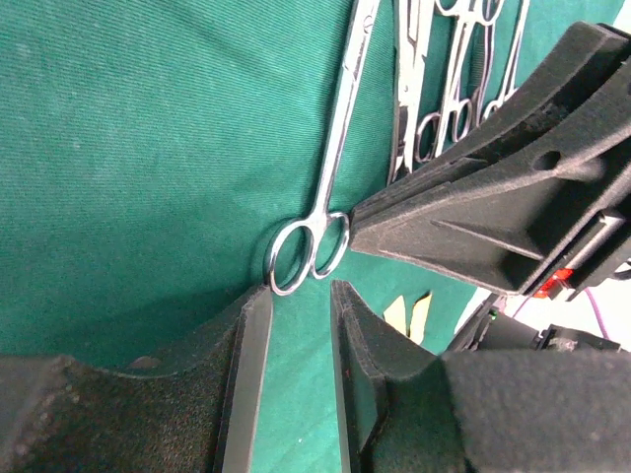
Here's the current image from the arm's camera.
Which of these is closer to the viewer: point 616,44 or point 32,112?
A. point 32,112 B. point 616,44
A
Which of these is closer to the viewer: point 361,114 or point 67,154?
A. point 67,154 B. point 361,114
A
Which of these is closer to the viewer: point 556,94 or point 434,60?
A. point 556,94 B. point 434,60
A
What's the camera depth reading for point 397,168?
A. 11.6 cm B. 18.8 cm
B
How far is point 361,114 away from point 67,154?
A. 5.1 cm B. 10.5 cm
B
